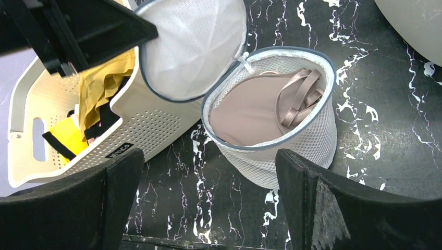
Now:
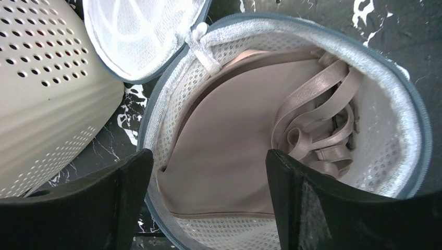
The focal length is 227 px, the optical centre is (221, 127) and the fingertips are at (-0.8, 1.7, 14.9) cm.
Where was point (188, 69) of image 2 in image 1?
[239, 71]
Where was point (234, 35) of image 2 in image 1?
[264, 56]
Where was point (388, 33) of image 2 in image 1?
[357, 87]
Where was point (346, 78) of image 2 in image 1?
[310, 74]
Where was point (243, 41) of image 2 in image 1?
[268, 63]
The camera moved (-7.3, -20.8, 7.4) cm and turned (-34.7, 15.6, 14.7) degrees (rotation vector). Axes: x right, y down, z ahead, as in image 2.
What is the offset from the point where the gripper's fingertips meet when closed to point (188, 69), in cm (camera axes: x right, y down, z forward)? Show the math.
Match in image 1: (239, 71)
Lens distortion: small
Without the rotation = (239, 71) rotated by (34.7, -15.6, -14.7) degrees = (121, -130)
Disparity in y = -130 - 69 = -199 px
Pixels from centre = -130 - 127 = -257 px
Depth = (focal length * move down - pixels from centre * move ahead) / disparity = (227 * (-20.8) - (-257) * 7.4) / (-199) = (-4721.6 - (-1901.8)) / (-199) = -2819.8 / (-199) = 14.2 cm
Right of the camera = (x - centre x) * depth / focal length = (188 - 221) * 14.2 / 227 = -2.1 cm
Down from the camera = (y - centre y) * depth / focal length = (69 - 127) * 14.2 / 227 = -3.6 cm
From the fingertips = (right, down, depth) - fingertips = (-2.1, -3.6, 14.2) - (-0.8, 1.7, 14.9) = (-1.3, -5.3, -0.7) cm
Between the fingers? no
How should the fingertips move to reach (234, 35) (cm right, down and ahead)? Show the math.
Match in image 1: (264, 56)
Lens distortion: small
Without the rotation = (264, 56) rotated by (34.7, -15.6, -14.7) degrees = (151, -168)
Disparity in y = -168 - 35 = -203 px
Pixels from centre = -168 - 127 = -295 px
Depth = (focal length * move down - pixels from centre * move ahead) / disparity = (227 * (-20.8) - (-295) * 7.4) / (-203) = (-4721.6 - (-2183)) / (-203) = -2538.6 / (-203) = 12.5 cm
Right of the camera = (x - centre x) * depth / focal length = (234 - 221) * 12.5 / 227 = 0.7 cm
Down from the camera = (y - centre y) * depth / focal length = (35 - 127) * 12.5 / 227 = -5.1 cm
From the fingertips = (right, down, depth) - fingertips = (0.7, -5.1, 12.5) - (-0.8, 1.7, 14.9) = (1.5, -6.8, -2.4) cm
Between the fingers? no
